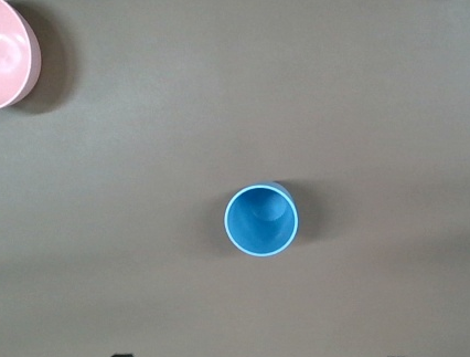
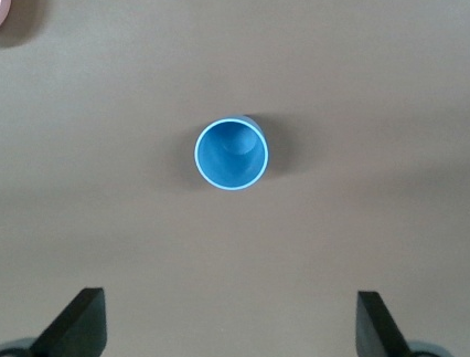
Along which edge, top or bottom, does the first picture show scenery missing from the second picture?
Top.
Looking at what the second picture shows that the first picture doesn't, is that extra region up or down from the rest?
Down.
